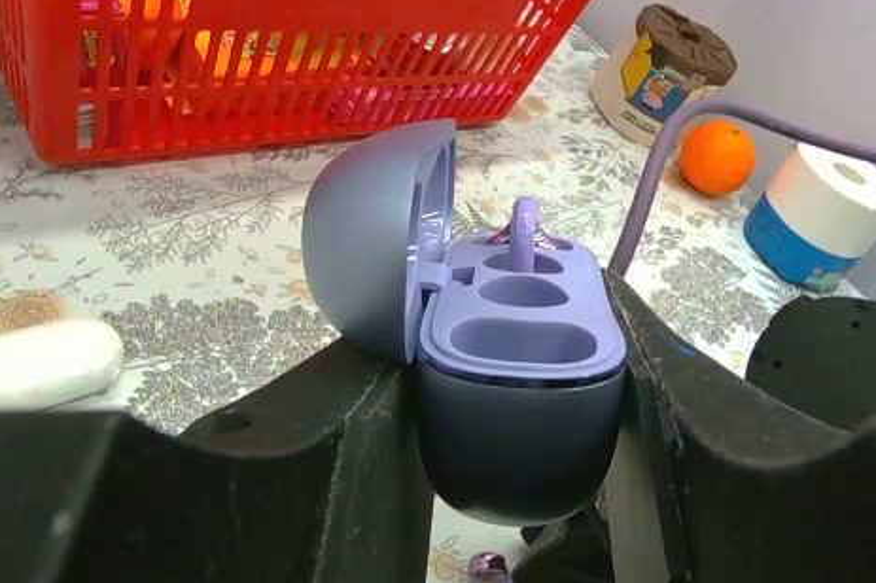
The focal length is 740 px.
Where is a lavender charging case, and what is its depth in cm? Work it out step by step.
Pixel: (508, 332)
Endpoints: (367, 140), (593, 497)
Size in pixels = √((593 - 367)² + (497 - 140)²) = 423 px
Actual size ≈ 5.6 cm
Distance from the camera = focal length · actual size / size in pixels = 740 · 5.6 / 423 = 9.8 cm
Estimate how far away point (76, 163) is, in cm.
43.9
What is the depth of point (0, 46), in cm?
44.2
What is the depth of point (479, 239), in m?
0.132
